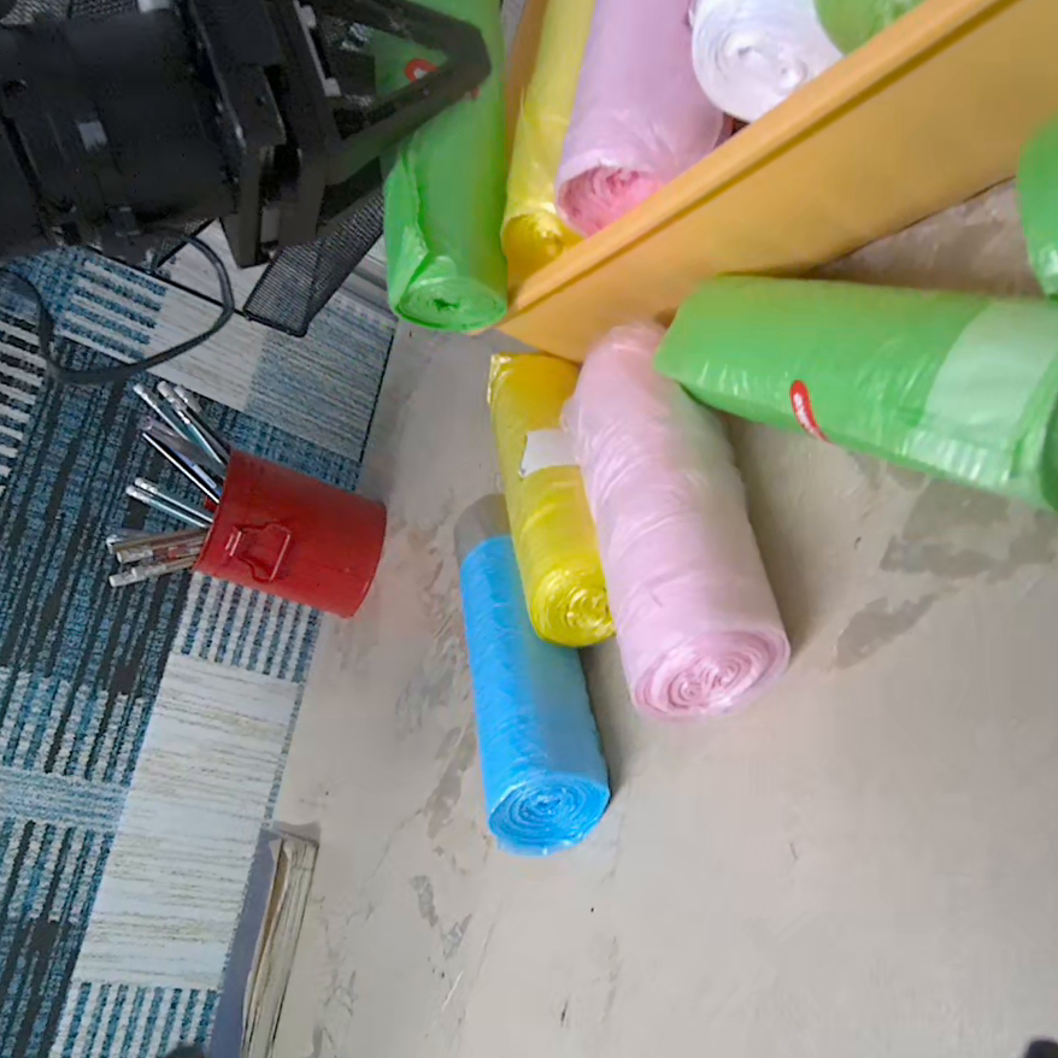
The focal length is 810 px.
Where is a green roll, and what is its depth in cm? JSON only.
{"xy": [1014, 398], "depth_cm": 16.9}
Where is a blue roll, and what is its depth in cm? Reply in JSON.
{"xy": [540, 759], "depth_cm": 29.6}
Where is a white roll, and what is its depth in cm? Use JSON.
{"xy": [764, 46], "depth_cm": 22.2}
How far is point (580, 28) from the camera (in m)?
0.30
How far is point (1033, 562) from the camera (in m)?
0.20
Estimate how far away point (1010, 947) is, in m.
0.18
